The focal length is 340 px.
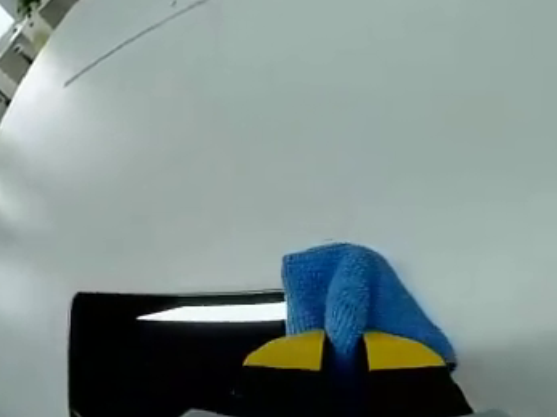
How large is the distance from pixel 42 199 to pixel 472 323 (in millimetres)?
386

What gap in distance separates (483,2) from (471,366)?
222 millimetres

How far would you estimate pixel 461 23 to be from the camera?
0.167 metres

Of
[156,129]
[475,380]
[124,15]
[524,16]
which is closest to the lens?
[475,380]

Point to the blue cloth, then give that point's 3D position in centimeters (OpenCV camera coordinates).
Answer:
(345, 292), at (2.2, 2.8, 10.7)

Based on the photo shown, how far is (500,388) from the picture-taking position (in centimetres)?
9.7

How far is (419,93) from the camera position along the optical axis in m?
0.160

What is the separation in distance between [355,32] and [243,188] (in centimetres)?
12.6

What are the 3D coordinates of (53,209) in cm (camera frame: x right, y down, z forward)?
(-22.3, 0.6, 28.1)

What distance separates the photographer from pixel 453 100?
5.93 inches

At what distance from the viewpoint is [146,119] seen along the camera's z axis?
0.257m

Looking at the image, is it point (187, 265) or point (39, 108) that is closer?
point (187, 265)

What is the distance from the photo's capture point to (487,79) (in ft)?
0.481

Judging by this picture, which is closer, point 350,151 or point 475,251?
point 475,251

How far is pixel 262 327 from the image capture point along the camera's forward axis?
5.69 inches

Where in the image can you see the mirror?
(162, 369)

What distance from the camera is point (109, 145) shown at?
0.887 ft

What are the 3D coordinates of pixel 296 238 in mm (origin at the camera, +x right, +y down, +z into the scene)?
(8, 14, 159)

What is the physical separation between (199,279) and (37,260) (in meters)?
0.217
